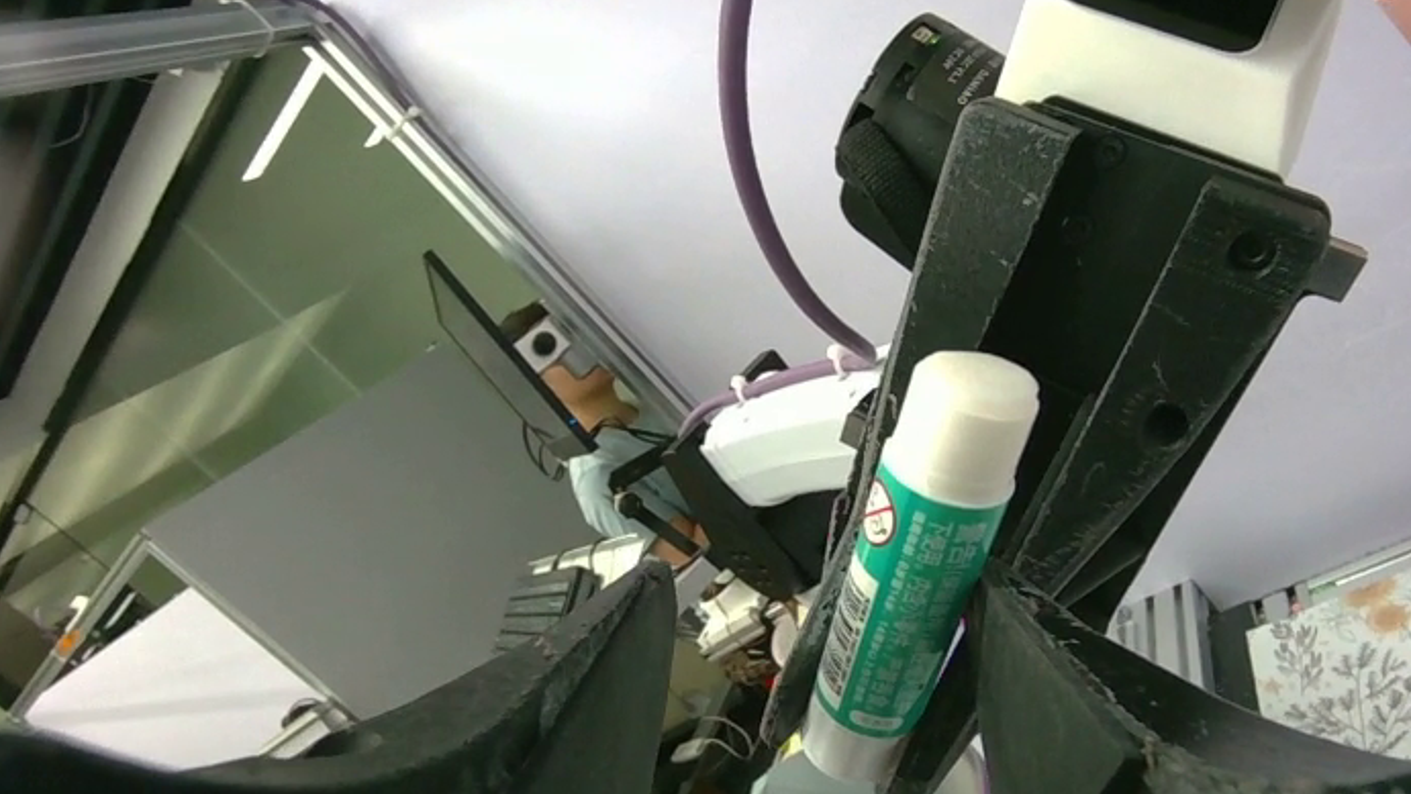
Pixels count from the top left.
Q: Find the distance between the small white cap at (968,411) and the camera. I need it in centimetres. Leave out the unit.
A: 11.8
Q: please estimate depth for the glue stick at (938,497)
I need it in centimetres. Leave out the unit.
A: 12.3
Q: Find the true width of the glue stick at (938,497). I need it in centimetres. Leave out the unit.
A: 1.8
Q: Estimate the small white cap at (968,411)'s real width, not how big it looks in the image. I need it in centimetres. Leave out the unit.
A: 1.8
Q: Estimate how far the small white cap at (968,411) lies from the glue stick at (938,497) in the physical scene. I need it in centimetres. Leave out the unit.
A: 1.3
